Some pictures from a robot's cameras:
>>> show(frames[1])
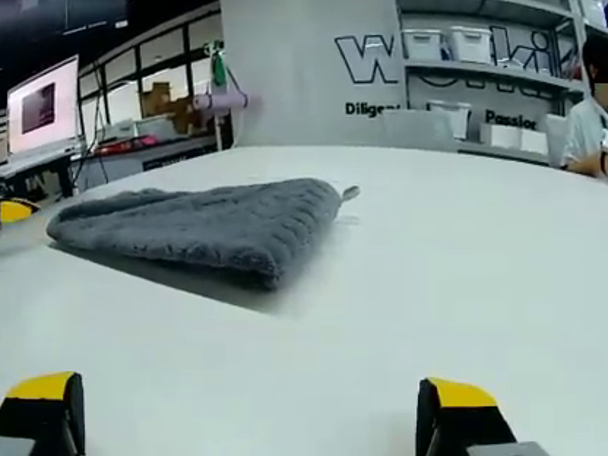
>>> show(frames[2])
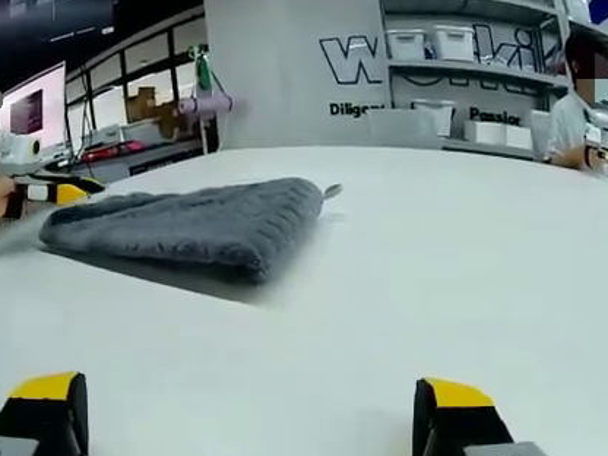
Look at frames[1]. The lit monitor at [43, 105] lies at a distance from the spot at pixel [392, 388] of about 0.931 metres.
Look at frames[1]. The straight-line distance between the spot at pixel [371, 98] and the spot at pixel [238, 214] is 2.626 metres.
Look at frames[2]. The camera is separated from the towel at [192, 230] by 0.258 metres.
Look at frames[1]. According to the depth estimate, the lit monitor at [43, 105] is 0.552 metres from the camera.
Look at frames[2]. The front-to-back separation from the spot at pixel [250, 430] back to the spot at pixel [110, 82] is 3.782 metres.
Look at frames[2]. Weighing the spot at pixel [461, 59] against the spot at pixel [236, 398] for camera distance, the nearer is the spot at pixel [236, 398].
